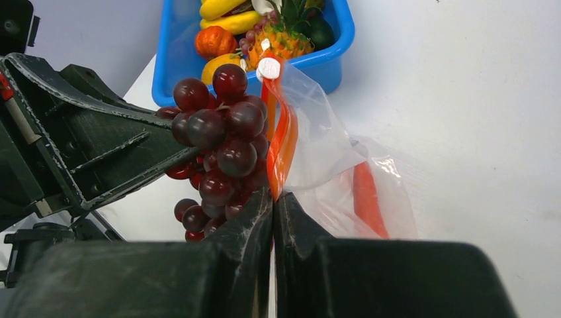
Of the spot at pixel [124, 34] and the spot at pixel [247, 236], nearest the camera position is the spot at pixel [247, 236].
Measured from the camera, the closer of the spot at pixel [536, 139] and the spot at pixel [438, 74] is the spot at pixel [536, 139].
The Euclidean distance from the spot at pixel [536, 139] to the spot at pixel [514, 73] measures 10 cm.
